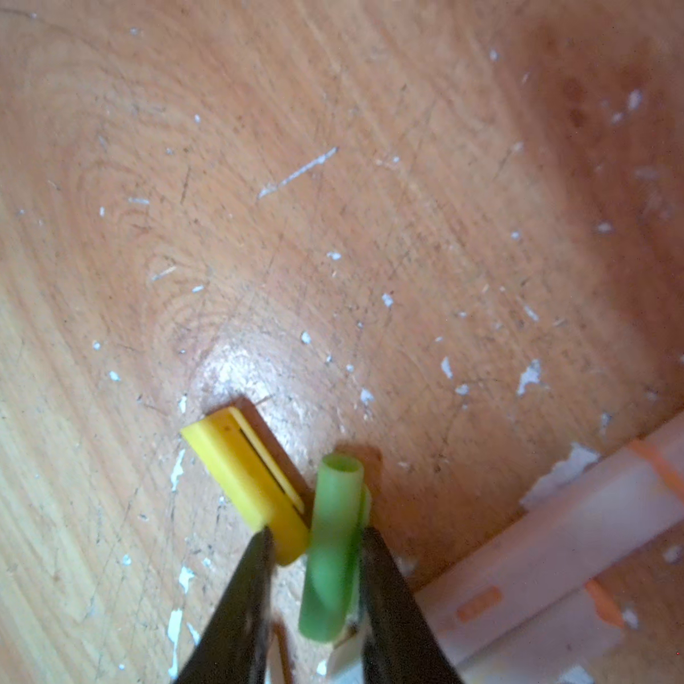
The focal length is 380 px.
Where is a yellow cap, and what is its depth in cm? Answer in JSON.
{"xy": [244, 473], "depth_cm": 9.9}
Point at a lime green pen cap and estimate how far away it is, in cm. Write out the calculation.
Pixel: (336, 522)
Opposite edges: (323, 642), (349, 455)
Size in pixels = sqrt((349 - 323)**2 + (642 - 455)**2) = 189 px
Actual size ~ 4.4 cm
Depth = focal length * actual size / size in pixels = 380 * 4.4 / 189 = 8.8 cm
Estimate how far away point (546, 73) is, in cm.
8.2
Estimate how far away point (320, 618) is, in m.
0.094
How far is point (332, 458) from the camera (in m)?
0.097
